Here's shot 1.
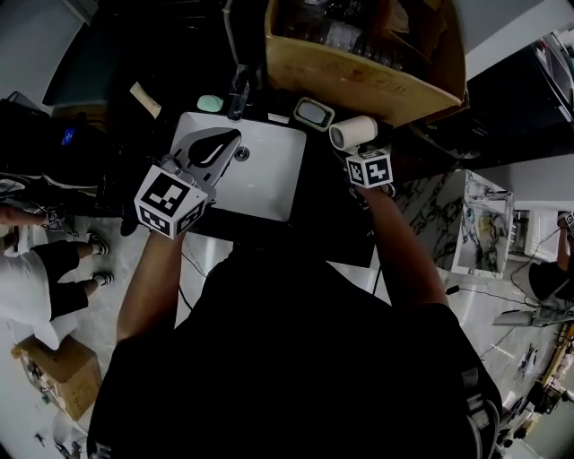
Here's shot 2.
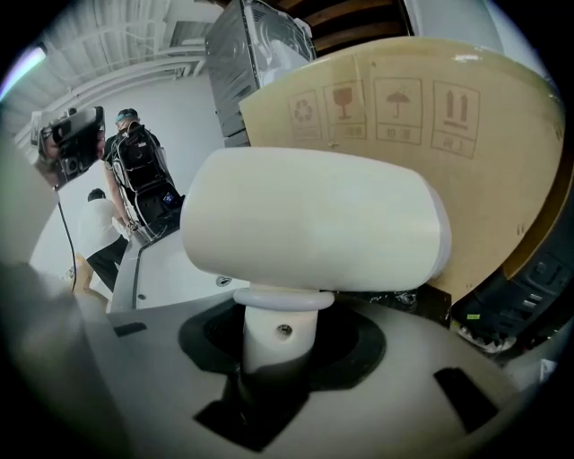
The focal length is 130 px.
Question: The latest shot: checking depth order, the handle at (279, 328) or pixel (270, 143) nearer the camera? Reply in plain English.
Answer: For the handle at (279, 328) versus pixel (270, 143), closer to the camera is the handle at (279, 328).

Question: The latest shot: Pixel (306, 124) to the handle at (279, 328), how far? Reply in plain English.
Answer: Going straight from pixel (306, 124) to the handle at (279, 328) covers 23.2 cm.

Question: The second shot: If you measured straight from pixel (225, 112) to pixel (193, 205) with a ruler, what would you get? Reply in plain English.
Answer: The distance of pixel (225, 112) from pixel (193, 205) is about 101.0 cm.

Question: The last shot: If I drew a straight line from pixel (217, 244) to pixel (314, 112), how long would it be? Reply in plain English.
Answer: The estimated distance from pixel (314, 112) to pixel (217, 244) is 20.1 cm.

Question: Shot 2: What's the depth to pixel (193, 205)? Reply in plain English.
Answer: The range from the camera to pixel (193, 205) is 5.5 cm.

